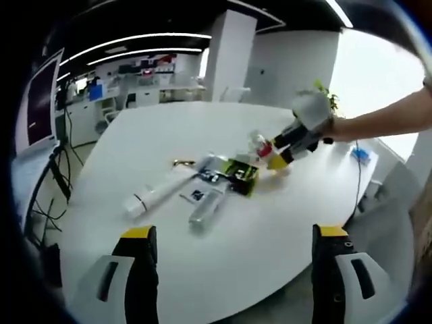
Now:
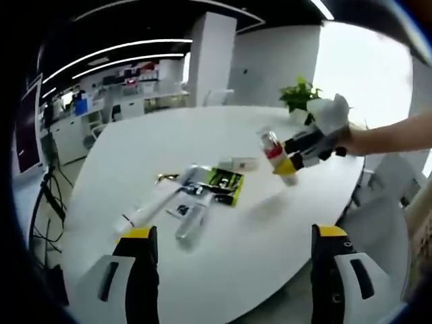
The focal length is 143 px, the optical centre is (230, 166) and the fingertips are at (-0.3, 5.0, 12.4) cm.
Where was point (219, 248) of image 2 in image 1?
[233, 236]
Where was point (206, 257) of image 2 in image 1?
[217, 245]
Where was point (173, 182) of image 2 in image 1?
[189, 168]
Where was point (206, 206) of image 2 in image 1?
[222, 193]
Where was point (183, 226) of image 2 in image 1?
[197, 211]
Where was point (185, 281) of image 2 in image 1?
[195, 268]
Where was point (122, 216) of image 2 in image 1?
[134, 195]
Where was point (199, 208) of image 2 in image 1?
[215, 194]
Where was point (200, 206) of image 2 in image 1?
[217, 192]
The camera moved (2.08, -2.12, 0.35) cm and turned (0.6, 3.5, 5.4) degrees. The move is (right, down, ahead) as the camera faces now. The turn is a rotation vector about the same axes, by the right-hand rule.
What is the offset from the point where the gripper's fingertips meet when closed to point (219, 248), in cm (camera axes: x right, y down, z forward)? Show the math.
In image 1: (233, 236)
Lens distortion: too large to triangulate
Estimated depth: about 22.4 cm
Right of the camera: about -1.8 cm
Down from the camera: about 14.6 cm
Offset = (right, down, depth) - fingertips = (-1.8, 14.6, 22.4) - (-0.3, 5.0, 12.4) = (-1.5, 9.6, 10.0) cm
Between the fingers? no
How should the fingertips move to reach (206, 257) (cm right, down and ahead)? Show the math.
In image 1: (217, 245)
Lens distortion: too large to triangulate
Estimated depth: about 20.5 cm
Right of the camera: about -4.1 cm
Down from the camera: about 15.6 cm
Offset = (right, down, depth) - fingertips = (-4.1, 15.6, 20.5) - (-0.3, 5.0, 12.4) = (-3.8, 10.6, 8.1) cm
Between the fingers? no
